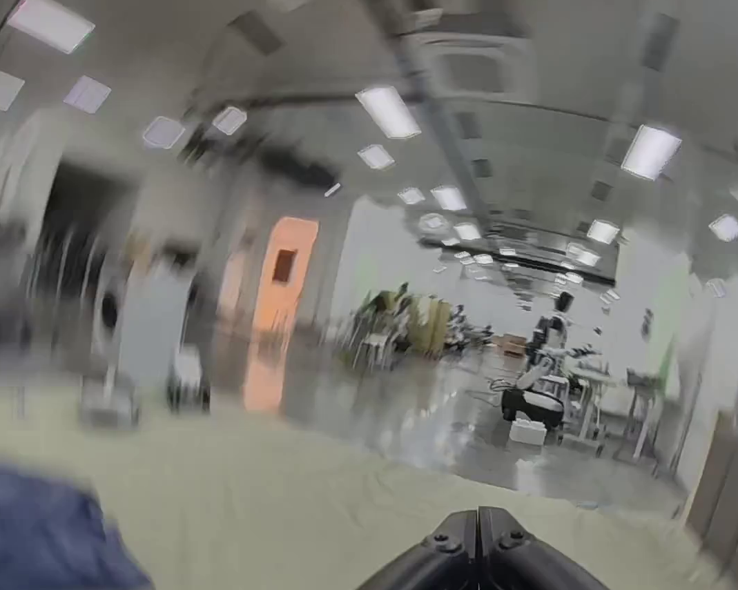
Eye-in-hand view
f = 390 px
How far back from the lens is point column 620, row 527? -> I'd say 0.78 m.
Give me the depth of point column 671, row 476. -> Roughly 2.46 m.
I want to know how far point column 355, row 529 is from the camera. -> Looks like 0.72 m.
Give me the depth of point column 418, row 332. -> Roughly 6.29 m.
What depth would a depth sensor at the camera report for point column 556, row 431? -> 3.53 m, roughly.
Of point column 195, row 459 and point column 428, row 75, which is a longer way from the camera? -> Farther: point column 428, row 75
